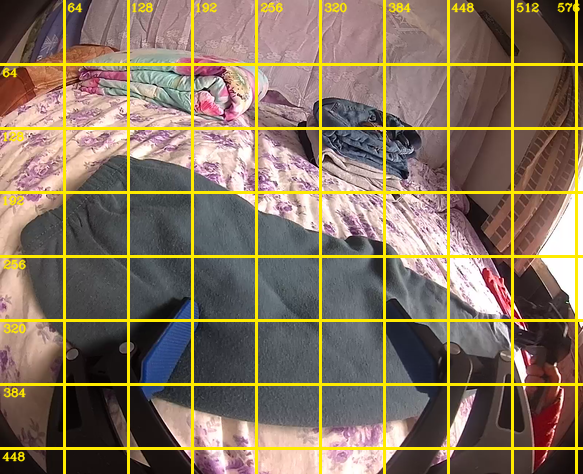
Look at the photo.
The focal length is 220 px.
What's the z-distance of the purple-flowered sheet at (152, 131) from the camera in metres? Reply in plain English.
0.236 m from the camera.
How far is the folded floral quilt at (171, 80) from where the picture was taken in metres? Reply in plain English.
I'd estimate 0.307 m.
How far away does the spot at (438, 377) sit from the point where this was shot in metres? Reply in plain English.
Close to 0.053 m.
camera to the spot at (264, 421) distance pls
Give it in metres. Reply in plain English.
It's 0.079 m away.
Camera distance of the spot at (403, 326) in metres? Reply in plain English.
About 0.085 m.
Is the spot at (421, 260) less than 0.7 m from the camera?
yes
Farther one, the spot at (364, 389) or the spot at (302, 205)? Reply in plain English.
The farther one is the spot at (302, 205).
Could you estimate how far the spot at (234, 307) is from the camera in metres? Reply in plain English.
0.116 m.
